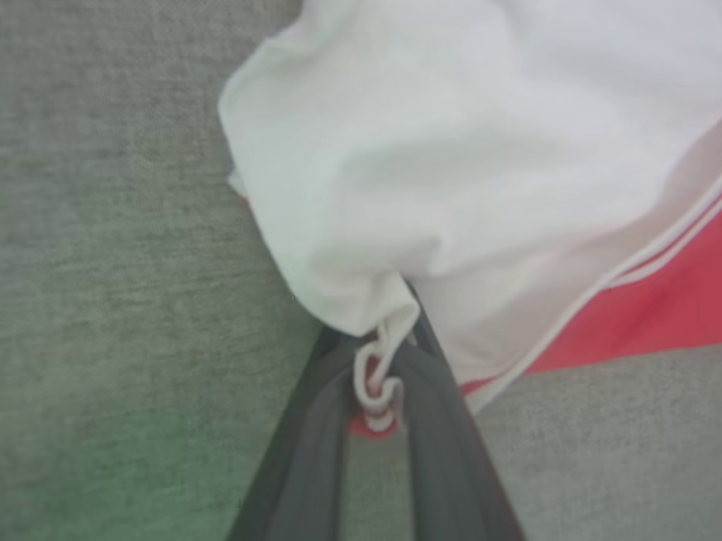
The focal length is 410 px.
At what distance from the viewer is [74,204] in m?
0.083

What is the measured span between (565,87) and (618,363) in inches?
3.23

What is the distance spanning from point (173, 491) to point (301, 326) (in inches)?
1.76

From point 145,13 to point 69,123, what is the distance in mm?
27

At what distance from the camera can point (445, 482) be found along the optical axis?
0.058 m

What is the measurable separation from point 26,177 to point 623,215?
140 mm

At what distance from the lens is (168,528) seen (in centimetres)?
9.2

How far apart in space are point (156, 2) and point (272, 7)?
0.91 inches

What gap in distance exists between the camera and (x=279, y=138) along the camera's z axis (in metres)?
0.087

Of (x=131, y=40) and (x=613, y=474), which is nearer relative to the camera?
(x=131, y=40)

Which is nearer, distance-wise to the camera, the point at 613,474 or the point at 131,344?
the point at 131,344

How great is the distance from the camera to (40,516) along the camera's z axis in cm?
8.6

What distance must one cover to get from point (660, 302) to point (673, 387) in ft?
0.109

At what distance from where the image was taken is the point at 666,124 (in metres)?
0.107

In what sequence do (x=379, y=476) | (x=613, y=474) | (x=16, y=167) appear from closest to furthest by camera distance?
(x=16, y=167)
(x=379, y=476)
(x=613, y=474)

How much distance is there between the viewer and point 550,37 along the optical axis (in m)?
0.093

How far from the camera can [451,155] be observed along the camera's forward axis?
93mm

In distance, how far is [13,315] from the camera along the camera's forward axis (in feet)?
0.270

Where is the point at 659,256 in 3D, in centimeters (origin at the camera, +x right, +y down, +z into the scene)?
(8.6, -0.4, 10.9)

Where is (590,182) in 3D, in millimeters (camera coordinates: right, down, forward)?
(62, -24, 104)

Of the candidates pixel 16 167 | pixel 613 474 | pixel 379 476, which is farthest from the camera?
pixel 613 474

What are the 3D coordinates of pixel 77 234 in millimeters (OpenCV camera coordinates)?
(-56, -7, 83)
